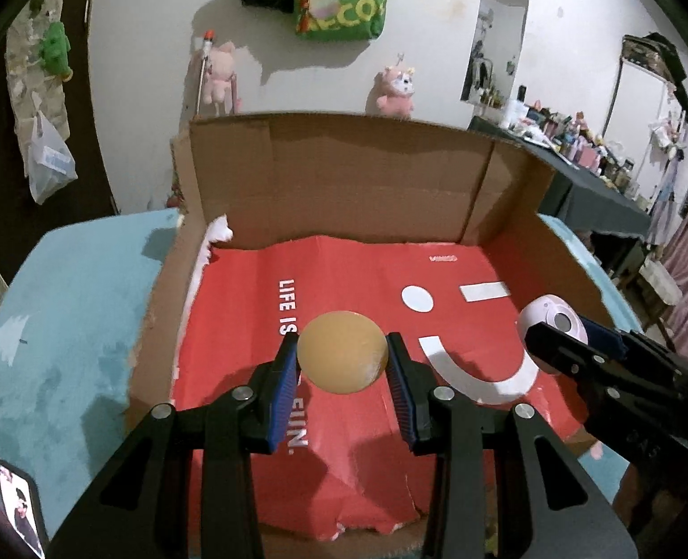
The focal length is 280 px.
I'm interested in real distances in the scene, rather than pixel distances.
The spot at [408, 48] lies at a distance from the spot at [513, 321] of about 45.4 in.
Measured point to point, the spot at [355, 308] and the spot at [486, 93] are 54.2 in apart.
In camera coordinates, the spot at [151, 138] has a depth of 35.5 in.
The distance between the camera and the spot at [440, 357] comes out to 8.1 in.
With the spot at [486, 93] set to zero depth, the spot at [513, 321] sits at -29.2 in.
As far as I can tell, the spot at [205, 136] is 7.2 in from the camera.
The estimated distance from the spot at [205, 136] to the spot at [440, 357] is 10.3 in.
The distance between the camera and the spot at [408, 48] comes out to 32.4 in.
